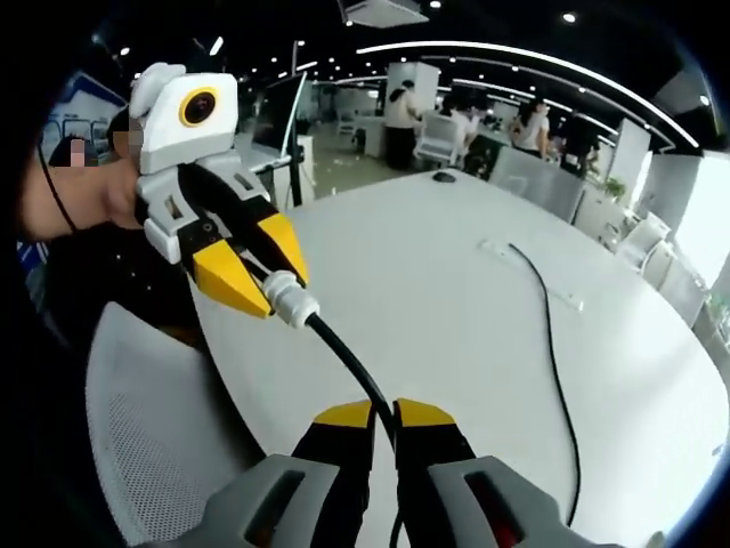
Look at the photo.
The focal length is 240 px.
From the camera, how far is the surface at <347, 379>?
Approx. 29.3 cm.
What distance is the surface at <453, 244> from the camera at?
Approx. 54.4 cm.
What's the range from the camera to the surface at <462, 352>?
Approx. 33.0 cm.
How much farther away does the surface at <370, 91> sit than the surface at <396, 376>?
Approx. 363.8 cm.
